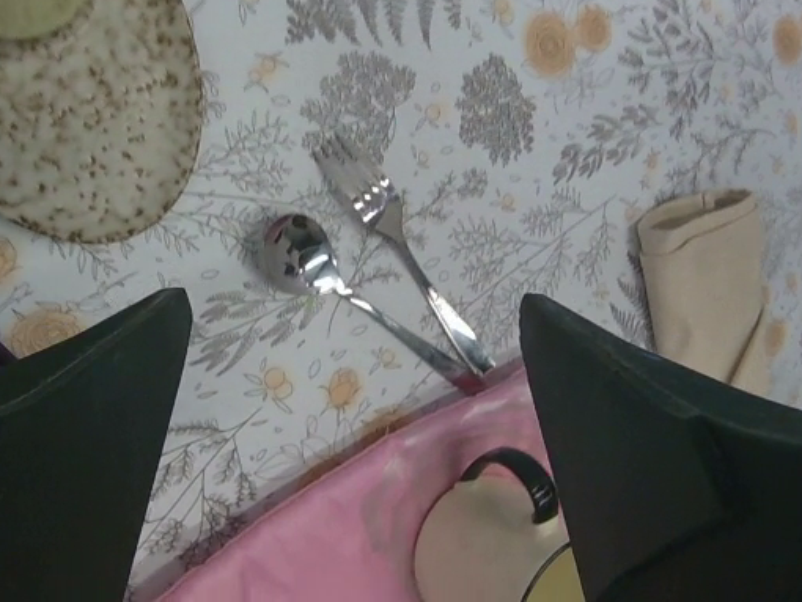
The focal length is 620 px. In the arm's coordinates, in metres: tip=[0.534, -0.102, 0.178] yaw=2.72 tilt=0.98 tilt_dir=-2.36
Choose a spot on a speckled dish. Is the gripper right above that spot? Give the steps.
Speckled dish: pixel (66, 129)
Spot straight below the gripper: (199, 272)
Error right in the image ≈ -0.057 m
Error up in the image ≈ 0.060 m
Image right, in the arm's axes = (cos(yaw), sin(yaw)) = (cos(2.72), sin(2.72)) = (-0.912, 0.409)
Image up, in the arm's axes = (-sin(yaw), cos(yaw)) = (-0.409, -0.912)
Move = error right × image right + error up × image up = -0.057 × (-0.912, 0.409) + 0.060 × (-0.409, -0.912) = (0.027, -0.078) m
Target = tip + move = (0.534, -0.102) + (0.027, -0.078) = (0.561, -0.180) m
Length of the move = √(0.027² + (-0.078)²) = 0.083 m
Lined up (within 0.02 m)? 0.083 ≥ 0.02, so no
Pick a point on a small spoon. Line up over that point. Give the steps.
Small spoon: pixel (301, 264)
Spot straight below the gripper: (199, 272)
Error right in the image ≈ 0.041 m
Error up in the image ≈ 0.003 m
Image right, in the arm's axes = (cos(yaw), sin(yaw)) = (cos(2.72), sin(2.72)) = (-0.912, 0.409)
Image up, in the arm's axes = (-sin(yaw), cos(yaw)) = (-0.409, -0.912)
Move = error right × image right + error up × image up = 0.041 × (-0.912, 0.409) + 0.003 × (-0.409, -0.912) = (-0.039, 0.014) m
Target = tip + move = (0.534, -0.102) + (-0.039, 0.014) = (0.495, -0.088) m
Length of the move = √((-0.039)² + 0.014²) = 0.041 m
Lined up already (within 0.02 m)? 0.041 ≥ 0.02, so no
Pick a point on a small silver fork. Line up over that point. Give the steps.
Small silver fork: pixel (360, 181)
Spot straight below the gripper: (199, 272)
Error right in the image ≈ 0.081 m
Error up in the image ≈ 0.045 m
Image right, in the arm's axes = (cos(yaw), sin(yaw)) = (cos(2.72), sin(2.72)) = (-0.912, 0.409)
Image up, in the arm's axes = (-sin(yaw), cos(yaw)) = (-0.409, -0.912)
Move = error right × image right + error up × image up = 0.081 × (-0.912, 0.409) + 0.045 × (-0.409, -0.912) = (-0.092, -0.008) m
Target = tip + move = (0.534, -0.102) + (-0.092, -0.008) = (0.442, -0.110) m
Length of the move = √((-0.092)² + (-0.008)²) = 0.092 m
Lined up already (within 0.02 m)? 0.092 ≥ 0.02, so no
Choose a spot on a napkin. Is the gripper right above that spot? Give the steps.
Napkin: pixel (703, 239)
Spot straight below the gripper: (199, 272)
Error right in the image ≈ 0.326 m
Error up in the image ≈ 0.015 m
Image right, in the arm's axes = (cos(yaw), sin(yaw)) = (cos(2.72), sin(2.72)) = (-0.912, 0.409)
Image up, in the arm's axes = (-sin(yaw), cos(yaw)) = (-0.409, -0.912)
Move = error right × image right + error up × image up = 0.326 × (-0.912, 0.409) + 0.015 × (-0.409, -0.912) = (-0.303, 0.120) m
Target = tip + move = (0.534, -0.102) + (-0.303, 0.120) = (0.231, 0.018) m
Length of the move = √((-0.303)² + 0.120²) = 0.326 m
Lined up (within 0.02 m)? 0.326 ≥ 0.02, so no
